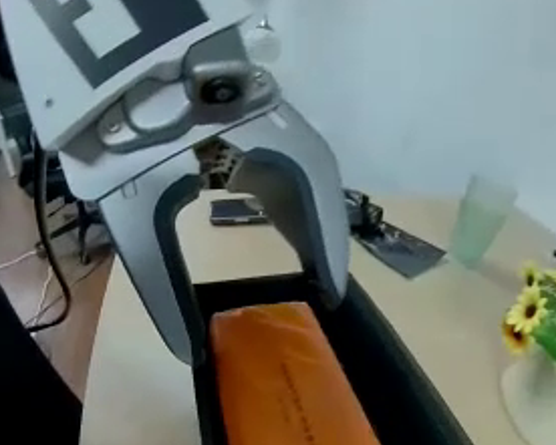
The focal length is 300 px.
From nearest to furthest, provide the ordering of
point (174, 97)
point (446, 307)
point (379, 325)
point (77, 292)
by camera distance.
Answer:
point (174, 97) → point (379, 325) → point (446, 307) → point (77, 292)

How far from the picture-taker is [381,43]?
5.060 ft

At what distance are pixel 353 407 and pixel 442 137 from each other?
1.256 meters

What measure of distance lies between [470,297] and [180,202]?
389mm

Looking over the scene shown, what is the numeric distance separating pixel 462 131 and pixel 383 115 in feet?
1.854

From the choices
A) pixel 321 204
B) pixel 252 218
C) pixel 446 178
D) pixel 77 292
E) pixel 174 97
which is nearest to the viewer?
pixel 174 97

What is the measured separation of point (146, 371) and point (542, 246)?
0.790 meters

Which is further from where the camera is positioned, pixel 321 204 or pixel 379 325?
pixel 379 325

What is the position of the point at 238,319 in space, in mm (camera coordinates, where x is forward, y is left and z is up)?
(185, 26, -59)

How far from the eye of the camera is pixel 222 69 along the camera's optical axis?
13.2cm

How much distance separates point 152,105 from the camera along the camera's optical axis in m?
0.142

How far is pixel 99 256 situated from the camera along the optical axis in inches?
69.33

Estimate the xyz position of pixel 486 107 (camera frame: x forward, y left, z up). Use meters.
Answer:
(0.917, -0.678, 0.440)

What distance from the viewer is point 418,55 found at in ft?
4.183

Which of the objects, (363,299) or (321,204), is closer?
(321,204)

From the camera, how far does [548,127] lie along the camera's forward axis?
68.6 centimetres

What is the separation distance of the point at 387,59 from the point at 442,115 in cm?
55.1

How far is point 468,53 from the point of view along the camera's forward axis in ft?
3.250

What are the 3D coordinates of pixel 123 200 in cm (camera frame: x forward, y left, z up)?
(14.2, 7.1, 1.3)

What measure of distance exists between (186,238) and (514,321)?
44.3cm

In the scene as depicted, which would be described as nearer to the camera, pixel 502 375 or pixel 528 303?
pixel 528 303

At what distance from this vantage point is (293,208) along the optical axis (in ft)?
0.598

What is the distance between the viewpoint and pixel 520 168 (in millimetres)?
778
